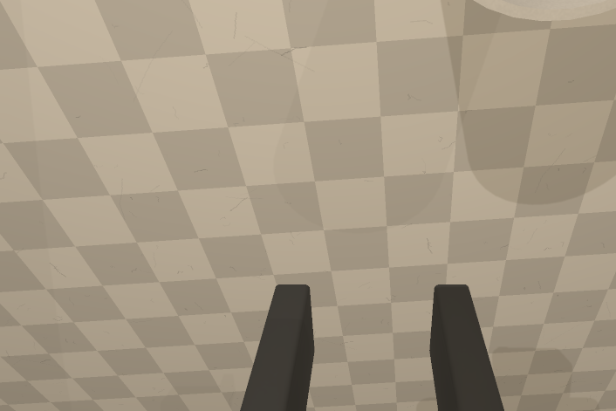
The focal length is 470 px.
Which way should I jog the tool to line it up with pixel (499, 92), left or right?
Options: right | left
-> right
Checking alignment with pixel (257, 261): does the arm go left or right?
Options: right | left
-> left
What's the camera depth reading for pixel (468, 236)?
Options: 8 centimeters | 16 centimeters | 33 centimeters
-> 33 centimeters
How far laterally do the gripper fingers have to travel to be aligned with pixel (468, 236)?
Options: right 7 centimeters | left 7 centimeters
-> right 7 centimeters
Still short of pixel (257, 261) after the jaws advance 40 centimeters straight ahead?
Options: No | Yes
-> No
